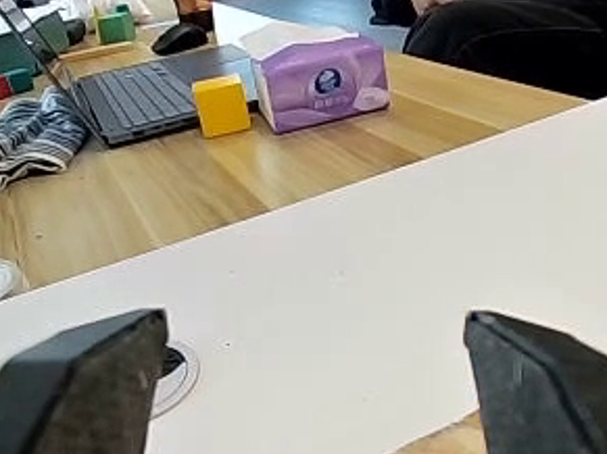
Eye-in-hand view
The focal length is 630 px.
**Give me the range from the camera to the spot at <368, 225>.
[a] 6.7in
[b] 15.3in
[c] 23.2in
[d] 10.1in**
[b] 15.3in

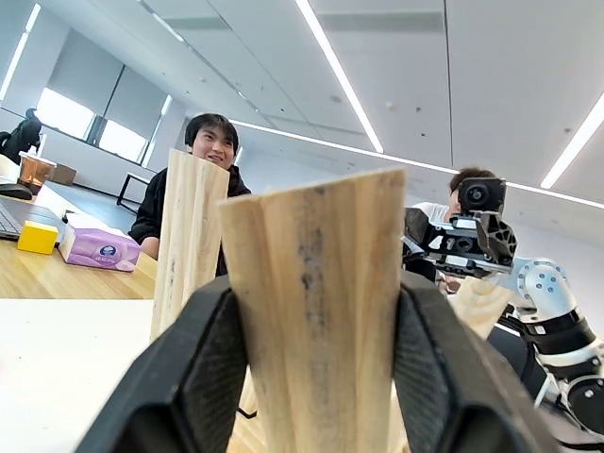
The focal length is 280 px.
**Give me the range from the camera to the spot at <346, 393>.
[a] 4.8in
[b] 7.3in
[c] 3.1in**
[c] 3.1in

